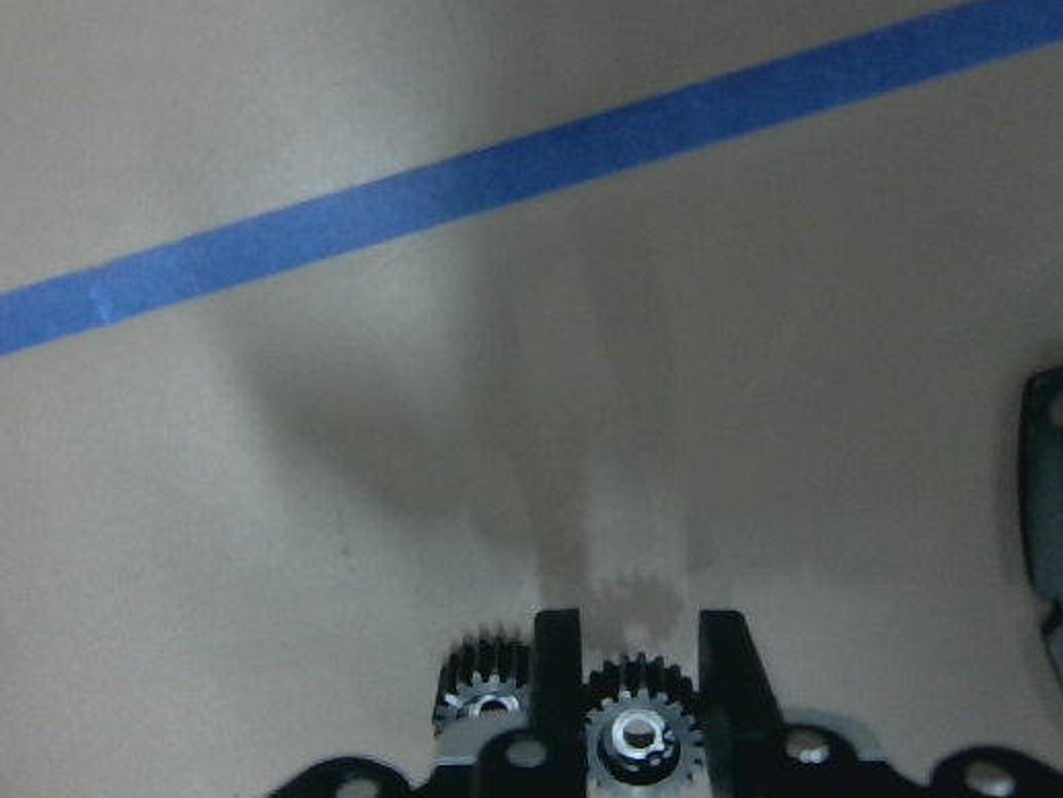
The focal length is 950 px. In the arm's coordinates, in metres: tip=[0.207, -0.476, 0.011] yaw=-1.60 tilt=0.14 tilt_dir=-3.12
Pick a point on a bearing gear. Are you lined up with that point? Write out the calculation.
Bearing gear: at (644, 737)
Going straight down, the gripper lands at: (638, 669)
Gap right in the picture ≈ 0.000 m
Gap up in the picture ≈ -0.006 m
Picture right, in the arm's axes = (cos(yaw), sin(yaw)) = (cos(-1.60), sin(-1.60)) = (-0.029, -1.000)
Picture up, in the arm's axes = (-sin(yaw), cos(yaw)) = (1.000, -0.029)
Move = gap right × picture right + gap up × picture up = 0.000 × (-0.029, -1.000) + (-0.006) × (1.000, -0.029) = (-0.006, 0.000) m
Goal = tip + move = (0.207, -0.476) + (-0.006, 0.000) = (0.201, -0.476) m
Distance to move = √((-0.006)² + 0.000²) = 0.006 m
Lined up (within 0.02 m)? 0.006 < 0.02, so yes
